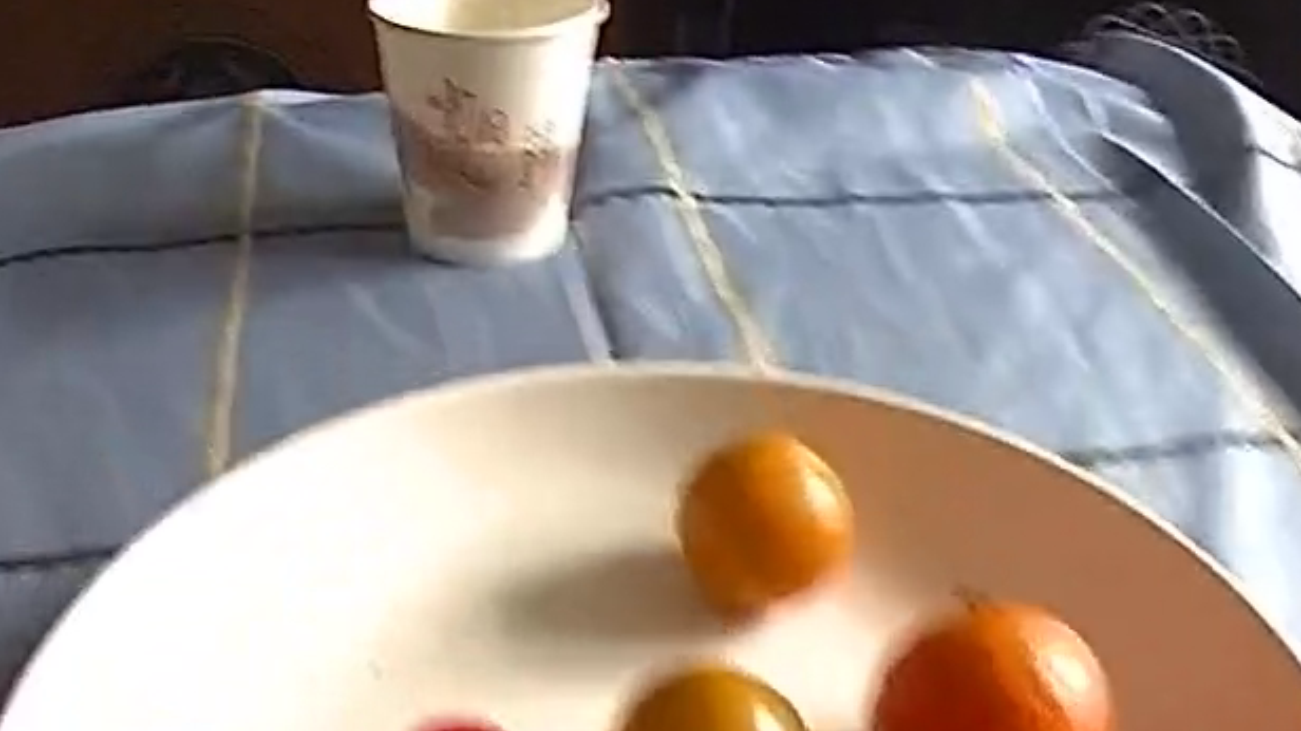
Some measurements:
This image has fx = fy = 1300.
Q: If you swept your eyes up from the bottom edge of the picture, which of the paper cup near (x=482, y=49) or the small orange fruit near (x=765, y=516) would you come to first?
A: The small orange fruit.
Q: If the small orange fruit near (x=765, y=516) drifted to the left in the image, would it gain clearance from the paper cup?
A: No.
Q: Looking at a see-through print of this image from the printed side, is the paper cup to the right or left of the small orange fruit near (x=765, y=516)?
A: Left.
